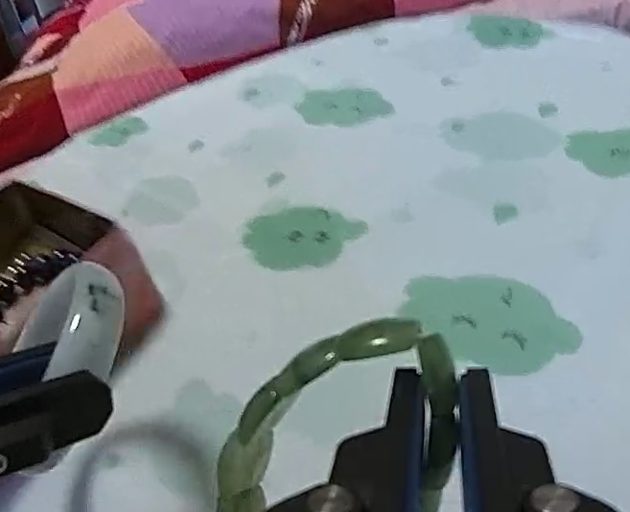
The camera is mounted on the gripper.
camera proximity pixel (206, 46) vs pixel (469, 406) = pixel (469, 406)
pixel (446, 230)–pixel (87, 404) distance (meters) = 0.169
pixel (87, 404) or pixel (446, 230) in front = pixel (87, 404)
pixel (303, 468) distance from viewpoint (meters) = 0.188
